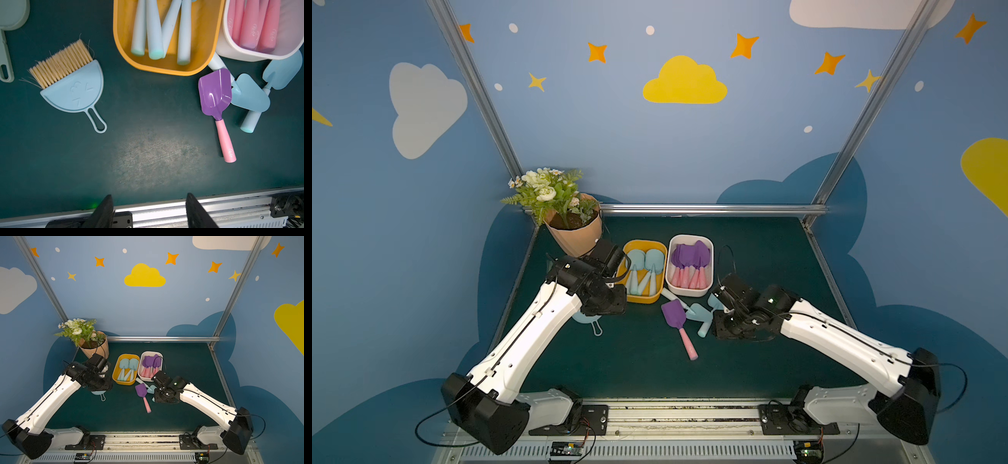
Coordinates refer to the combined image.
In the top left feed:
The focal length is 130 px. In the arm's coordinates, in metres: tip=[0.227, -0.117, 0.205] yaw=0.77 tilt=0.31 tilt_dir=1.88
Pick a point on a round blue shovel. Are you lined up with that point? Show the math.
Round blue shovel: at (282, 72)
Going straight down, the gripper lands at: (137, 126)
Gap right in the picture ≈ 0.336 m
Gap up in the picture ≈ 0.112 m
Picture right, in the arm's axes = (cos(yaw), sin(yaw)) = (cos(0.77), sin(0.77)) = (0.718, 0.696)
Picture up, in the arm's axes = (-sin(yaw), cos(yaw)) = (-0.696, 0.718)
Move = gap right × picture right + gap up × picture up = 0.336 × (0.718, 0.696) + 0.112 × (-0.696, 0.718) = (0.163, 0.314) m
New position = tip + move = (0.227, -0.117) + (0.163, 0.314) = (0.390, 0.197) m
Length of the move = √(0.163² + 0.314²) = 0.354 m
Lined up (within 0.02 m)? 0.354 ≥ 0.02, so no
